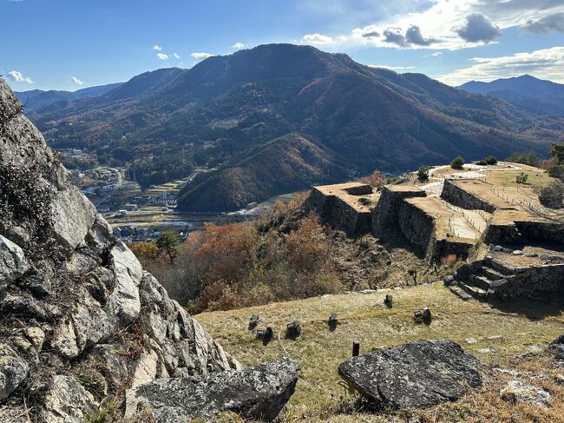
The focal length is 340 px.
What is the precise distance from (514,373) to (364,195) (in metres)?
31.1

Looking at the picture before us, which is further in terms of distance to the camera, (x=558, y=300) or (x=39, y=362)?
(x=558, y=300)

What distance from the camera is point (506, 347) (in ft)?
32.6

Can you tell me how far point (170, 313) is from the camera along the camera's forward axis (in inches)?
292

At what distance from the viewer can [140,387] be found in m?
4.72

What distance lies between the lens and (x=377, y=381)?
5.06 meters

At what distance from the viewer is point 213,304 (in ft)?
71.3

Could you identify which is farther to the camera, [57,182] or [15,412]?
[57,182]

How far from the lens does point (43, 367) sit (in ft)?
13.3

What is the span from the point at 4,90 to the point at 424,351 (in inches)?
315

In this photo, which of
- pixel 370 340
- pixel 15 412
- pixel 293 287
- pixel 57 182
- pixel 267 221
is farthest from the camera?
pixel 267 221

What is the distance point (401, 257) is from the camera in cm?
2239

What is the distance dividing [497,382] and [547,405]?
63 centimetres

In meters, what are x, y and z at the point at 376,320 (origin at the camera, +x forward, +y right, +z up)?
(12.39, 3.41, -3.93)

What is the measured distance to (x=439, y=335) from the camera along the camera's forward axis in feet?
36.6

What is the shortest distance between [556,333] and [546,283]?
114 inches

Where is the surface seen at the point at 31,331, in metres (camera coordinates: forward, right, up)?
(4.21, -3.09, -1.48)

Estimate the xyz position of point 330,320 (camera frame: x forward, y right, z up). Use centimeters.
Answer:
(1230, 173, -393)

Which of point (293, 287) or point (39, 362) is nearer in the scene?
point (39, 362)

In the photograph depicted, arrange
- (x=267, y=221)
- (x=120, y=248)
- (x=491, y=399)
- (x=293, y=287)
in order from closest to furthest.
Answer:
(x=491, y=399) → (x=120, y=248) → (x=293, y=287) → (x=267, y=221)

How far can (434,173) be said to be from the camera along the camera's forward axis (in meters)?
41.4

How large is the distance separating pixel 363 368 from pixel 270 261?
26290mm

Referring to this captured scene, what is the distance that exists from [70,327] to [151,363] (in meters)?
1.61
